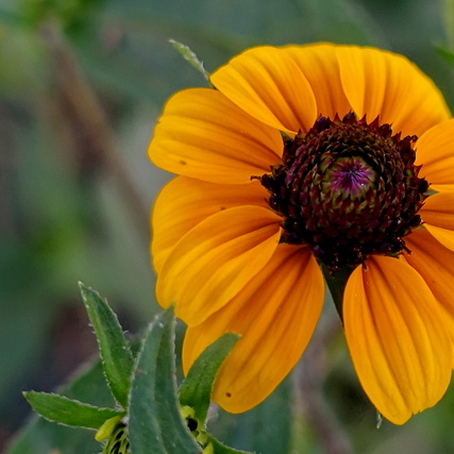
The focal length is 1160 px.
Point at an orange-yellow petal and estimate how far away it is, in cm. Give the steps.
Position in the image: (396, 337)
Endpoints: (376, 256), (413, 414)
Span in pixels = √((413 - 376)² + (414 - 256)²) = 162 px
Physical span ≈ 1.5 cm
Distance = focal length · physical span / span in pixels = 1160 · 1.5 / 162 = 10.7 cm
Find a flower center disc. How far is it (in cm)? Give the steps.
Position in the image: (347, 189)
Endpoints: (268, 189), (425, 189)
Span in pixels = 425 - 268 = 157 px
Physical span ≈ 1.5 cm
Distance = focal length · physical span / span in pixels = 1160 · 1.5 / 157 = 11.1 cm
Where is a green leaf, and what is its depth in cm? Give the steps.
Position in the image: (110, 343)
Endpoints: (82, 283), (127, 406)
Span in pixels = √((127 - 82)² + (406 - 283)²) = 131 px
Physical span ≈ 1.1 cm
Distance = focal length · physical span / span in pixels = 1160 · 1.1 / 131 = 9.7 cm
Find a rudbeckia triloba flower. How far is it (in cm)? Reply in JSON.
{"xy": [340, 222], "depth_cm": 10.6}
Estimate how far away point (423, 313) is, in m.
0.105
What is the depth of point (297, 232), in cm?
10.9
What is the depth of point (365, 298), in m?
0.106
